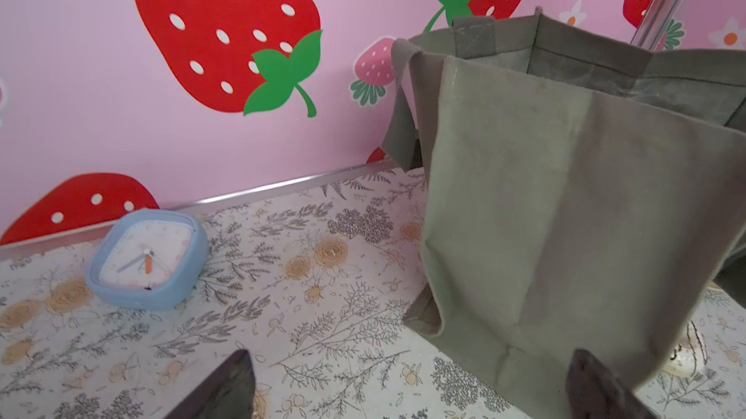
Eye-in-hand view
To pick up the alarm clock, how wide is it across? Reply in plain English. 10.5 centimeters wide.
